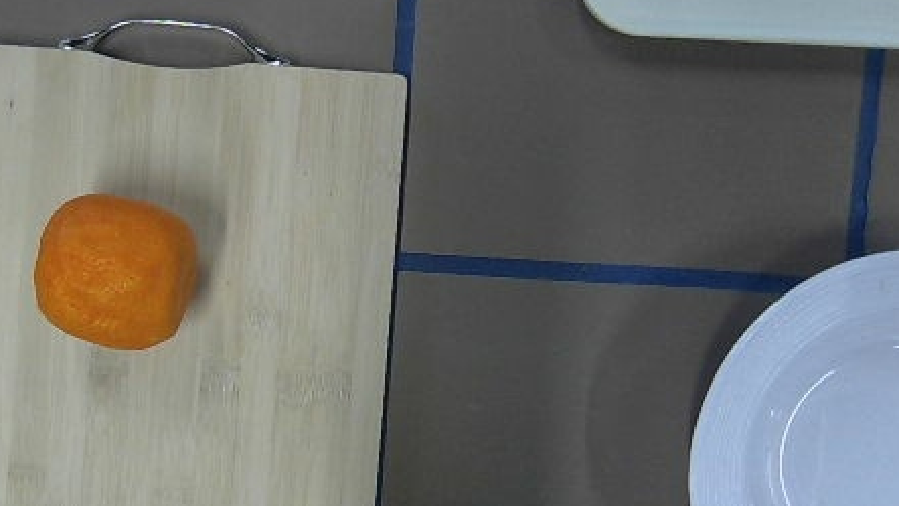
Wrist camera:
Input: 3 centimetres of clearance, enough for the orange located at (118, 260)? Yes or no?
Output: no
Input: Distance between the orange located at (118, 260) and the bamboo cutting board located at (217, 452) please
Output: The distance separating the orange located at (118, 260) and the bamboo cutting board located at (217, 452) is roughly 12.8 centimetres.
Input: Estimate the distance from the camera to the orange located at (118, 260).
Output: In camera coordinates, the orange located at (118, 260) has a depth of 41.2 centimetres.
